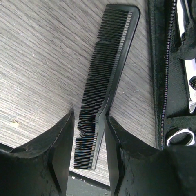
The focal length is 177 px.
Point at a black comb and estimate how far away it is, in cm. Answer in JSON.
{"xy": [110, 65], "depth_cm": 12.0}
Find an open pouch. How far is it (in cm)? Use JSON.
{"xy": [163, 61], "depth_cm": 11.2}
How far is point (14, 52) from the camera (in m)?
0.113
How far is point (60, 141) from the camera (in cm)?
8.9
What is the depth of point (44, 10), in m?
0.098
